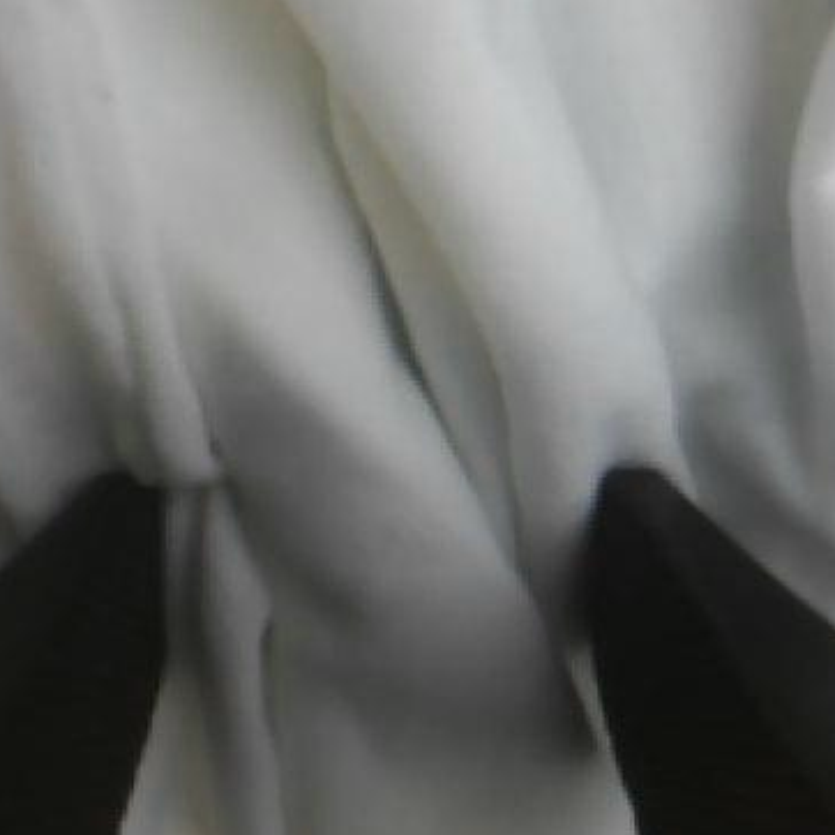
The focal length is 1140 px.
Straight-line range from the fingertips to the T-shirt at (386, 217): 0.038 metres.
